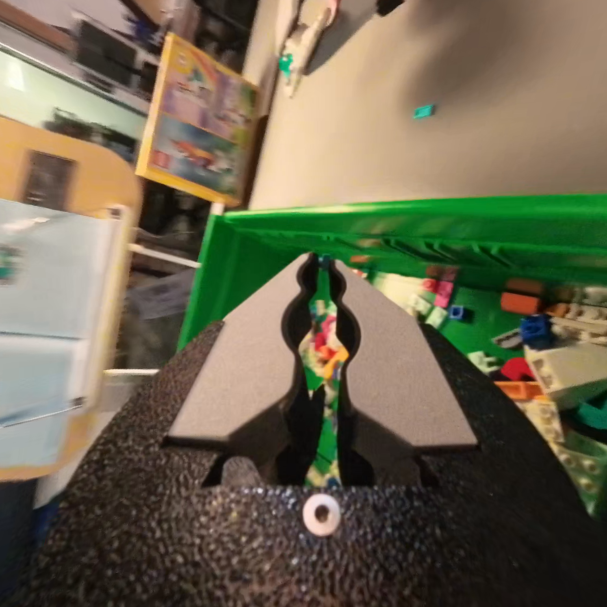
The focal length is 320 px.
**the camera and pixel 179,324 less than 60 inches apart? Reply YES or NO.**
NO

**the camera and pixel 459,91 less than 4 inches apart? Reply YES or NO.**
NO

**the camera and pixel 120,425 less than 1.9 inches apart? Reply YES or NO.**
NO

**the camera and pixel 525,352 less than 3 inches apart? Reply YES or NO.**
NO

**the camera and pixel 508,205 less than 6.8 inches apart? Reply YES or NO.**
YES

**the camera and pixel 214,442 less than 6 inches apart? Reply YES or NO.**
YES

